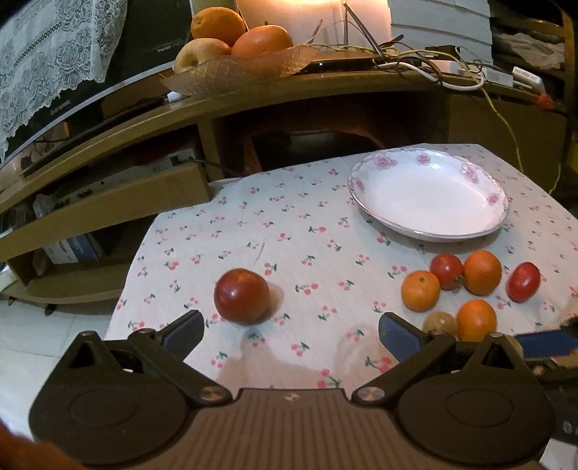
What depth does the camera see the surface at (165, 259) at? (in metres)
0.271 metres
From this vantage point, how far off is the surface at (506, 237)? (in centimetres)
21.7 centimetres
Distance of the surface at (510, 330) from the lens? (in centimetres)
14.9 centimetres
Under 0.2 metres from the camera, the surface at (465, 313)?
yes
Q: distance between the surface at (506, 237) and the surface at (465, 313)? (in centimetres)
13.9 centimetres
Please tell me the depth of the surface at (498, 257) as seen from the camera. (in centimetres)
20.2 centimetres
